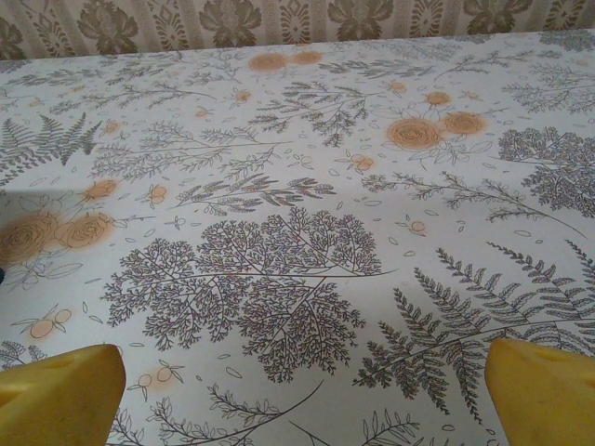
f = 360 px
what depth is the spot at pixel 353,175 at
Its depth is about 25.2 centimetres.

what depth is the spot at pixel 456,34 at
Its depth is about 40.0 centimetres.

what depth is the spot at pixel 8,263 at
Its depth is about 22.2 centimetres.

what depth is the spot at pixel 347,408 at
Its depth is about 15.6 centimetres.

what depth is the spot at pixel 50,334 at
Its depth is about 18.9 centimetres.

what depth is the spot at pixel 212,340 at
Its depth is about 18.0 centimetres.

